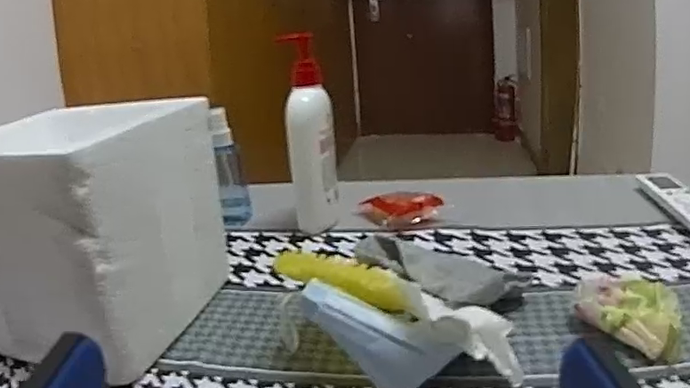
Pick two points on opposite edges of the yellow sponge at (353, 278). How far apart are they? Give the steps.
Actual size ≈ 8.0 cm
Edges: (279, 253), (403, 296)
Apparent size = √((403 − 279)² + (296 − 253)²) = 131 px
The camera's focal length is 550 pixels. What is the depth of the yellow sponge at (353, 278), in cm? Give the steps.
Distance = focal length × actual size ÷ apparent size = 550 × 8.0 ÷ 131 = 33.6 cm
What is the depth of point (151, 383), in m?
0.331
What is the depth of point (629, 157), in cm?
151.5
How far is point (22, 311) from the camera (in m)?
0.325
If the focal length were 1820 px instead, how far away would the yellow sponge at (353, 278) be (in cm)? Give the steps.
Distance = focal length × actual size ÷ apparent size = 1820 × 8.0 ÷ 131 = 111.1 cm
